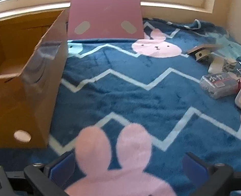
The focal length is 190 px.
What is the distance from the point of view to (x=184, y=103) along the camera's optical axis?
0.361m

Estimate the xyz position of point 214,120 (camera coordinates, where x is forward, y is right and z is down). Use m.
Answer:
(0.326, 0.175, 0.040)

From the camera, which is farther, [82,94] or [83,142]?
[82,94]

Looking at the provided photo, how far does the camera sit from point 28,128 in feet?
0.776

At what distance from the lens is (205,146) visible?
0.907 feet

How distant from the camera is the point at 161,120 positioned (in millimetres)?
324

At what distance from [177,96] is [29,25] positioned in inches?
16.38

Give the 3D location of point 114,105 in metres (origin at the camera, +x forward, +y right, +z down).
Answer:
(0.350, -0.012, 0.014)

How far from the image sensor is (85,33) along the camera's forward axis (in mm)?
604

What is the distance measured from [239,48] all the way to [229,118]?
41.8cm

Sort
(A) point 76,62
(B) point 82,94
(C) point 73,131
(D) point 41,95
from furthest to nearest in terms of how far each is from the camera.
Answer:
(A) point 76,62 > (B) point 82,94 > (C) point 73,131 > (D) point 41,95

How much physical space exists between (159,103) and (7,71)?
1.309 feet

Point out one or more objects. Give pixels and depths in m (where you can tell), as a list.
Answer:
- pink bathroom scale (106, 14): 0.626 m
- blue blanket (124, 89): 0.392 m
- clear plastic case (219, 83)

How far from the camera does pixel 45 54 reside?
0.935 feet

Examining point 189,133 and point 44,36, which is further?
point 189,133

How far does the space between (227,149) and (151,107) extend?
15.7 centimetres

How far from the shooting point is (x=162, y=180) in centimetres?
23.1

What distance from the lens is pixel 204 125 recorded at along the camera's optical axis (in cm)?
31.6
